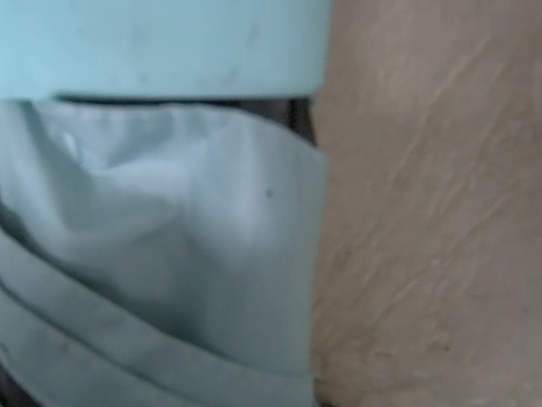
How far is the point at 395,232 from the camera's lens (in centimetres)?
9.2

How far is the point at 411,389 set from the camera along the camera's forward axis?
0.337 feet

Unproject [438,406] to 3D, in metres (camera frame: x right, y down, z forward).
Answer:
(0.037, 0.044, 0.104)

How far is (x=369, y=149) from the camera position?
0.286ft

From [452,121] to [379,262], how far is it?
2.9 centimetres

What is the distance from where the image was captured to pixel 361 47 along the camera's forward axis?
8.2cm

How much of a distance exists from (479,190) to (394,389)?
46 millimetres

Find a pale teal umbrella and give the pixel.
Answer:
(145, 228)

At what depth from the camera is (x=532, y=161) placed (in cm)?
9.2

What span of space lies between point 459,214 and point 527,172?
0.045 feet

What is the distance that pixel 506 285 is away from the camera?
0.098m

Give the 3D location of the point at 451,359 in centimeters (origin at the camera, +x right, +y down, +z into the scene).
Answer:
(3.8, 3.3, 10.1)

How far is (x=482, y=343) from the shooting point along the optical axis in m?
0.101

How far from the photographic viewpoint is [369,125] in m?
0.086
